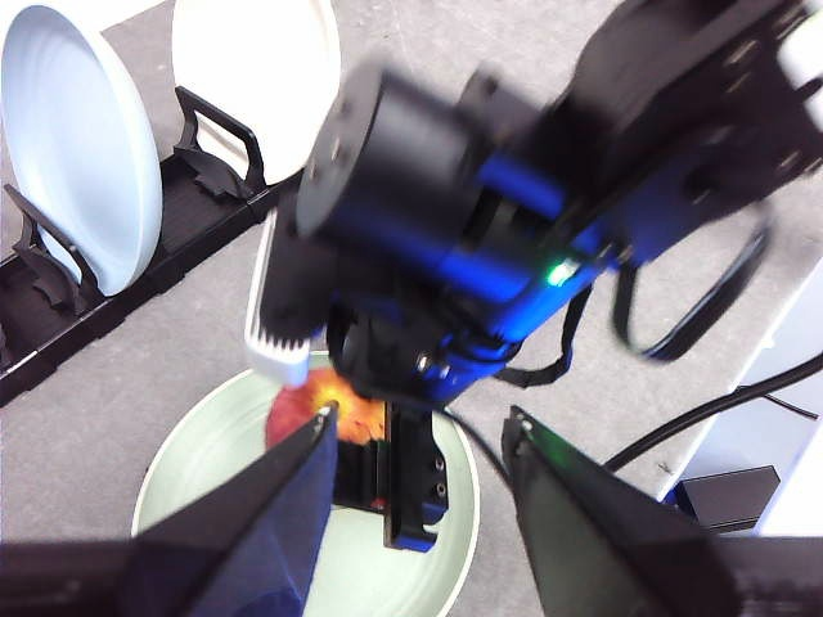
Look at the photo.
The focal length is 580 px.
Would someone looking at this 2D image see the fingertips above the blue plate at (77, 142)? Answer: no
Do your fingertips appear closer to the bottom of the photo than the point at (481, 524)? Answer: no
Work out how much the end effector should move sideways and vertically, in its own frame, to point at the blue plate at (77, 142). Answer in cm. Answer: 25.5 centimetres to the left and 3.6 centimetres up
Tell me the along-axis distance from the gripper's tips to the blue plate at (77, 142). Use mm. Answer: 337 millimetres
